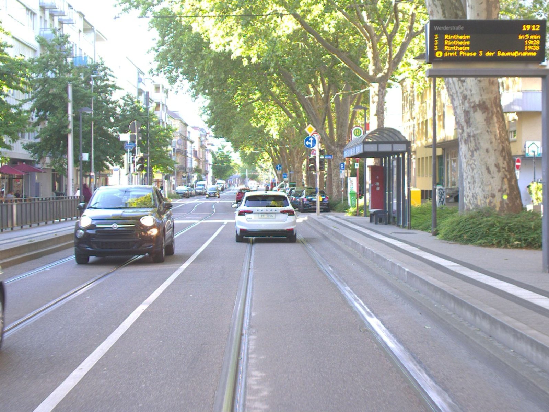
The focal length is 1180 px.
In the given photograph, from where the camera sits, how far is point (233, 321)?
13.5 meters

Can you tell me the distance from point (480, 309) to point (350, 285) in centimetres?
678

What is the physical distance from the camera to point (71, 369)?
9.81 meters

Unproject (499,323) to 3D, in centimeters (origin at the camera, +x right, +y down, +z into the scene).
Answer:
(204, 106, 1070)

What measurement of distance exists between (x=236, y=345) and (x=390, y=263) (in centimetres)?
926

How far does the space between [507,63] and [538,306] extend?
5493 mm

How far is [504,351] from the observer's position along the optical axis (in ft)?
32.6

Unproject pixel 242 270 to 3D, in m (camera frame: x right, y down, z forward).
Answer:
(-0.57, 1.16, 21.35)

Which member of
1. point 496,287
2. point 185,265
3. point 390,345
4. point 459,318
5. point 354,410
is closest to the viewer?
point 354,410

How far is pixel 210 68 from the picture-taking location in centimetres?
7594

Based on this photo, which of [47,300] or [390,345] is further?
[47,300]

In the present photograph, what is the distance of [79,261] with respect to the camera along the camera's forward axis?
2437 cm

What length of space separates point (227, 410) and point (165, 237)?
15357 mm

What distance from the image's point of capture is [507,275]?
632 inches

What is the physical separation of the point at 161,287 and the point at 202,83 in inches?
2239

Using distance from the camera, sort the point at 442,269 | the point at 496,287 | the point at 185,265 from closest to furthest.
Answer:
the point at 496,287
the point at 442,269
the point at 185,265

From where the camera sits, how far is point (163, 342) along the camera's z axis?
11.5 metres

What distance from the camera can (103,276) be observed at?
67.4ft

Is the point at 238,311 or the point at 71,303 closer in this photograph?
the point at 238,311

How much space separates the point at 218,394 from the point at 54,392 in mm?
1217

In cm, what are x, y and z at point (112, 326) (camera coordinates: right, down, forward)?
(-177, 131, 1285)

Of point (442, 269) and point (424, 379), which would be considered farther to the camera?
point (442, 269)

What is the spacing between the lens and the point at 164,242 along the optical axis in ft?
77.5
